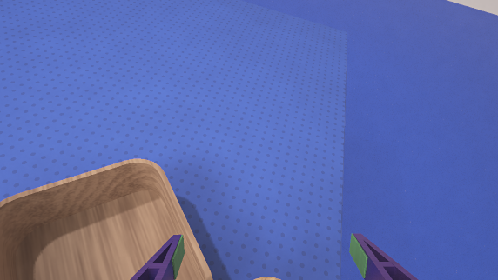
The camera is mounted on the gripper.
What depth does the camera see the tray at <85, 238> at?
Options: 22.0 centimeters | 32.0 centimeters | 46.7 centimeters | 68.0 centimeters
22.0 centimeters
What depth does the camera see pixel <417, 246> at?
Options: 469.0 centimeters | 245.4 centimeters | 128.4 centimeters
128.4 centimeters
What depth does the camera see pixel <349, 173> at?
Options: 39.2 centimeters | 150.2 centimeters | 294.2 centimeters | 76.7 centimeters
150.2 centimeters
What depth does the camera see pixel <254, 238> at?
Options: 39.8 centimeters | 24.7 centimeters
24.7 centimeters
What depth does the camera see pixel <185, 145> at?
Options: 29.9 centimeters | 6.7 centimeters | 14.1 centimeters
29.9 centimeters
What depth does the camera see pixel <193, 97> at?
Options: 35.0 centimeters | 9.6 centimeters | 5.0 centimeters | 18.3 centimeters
35.0 centimeters
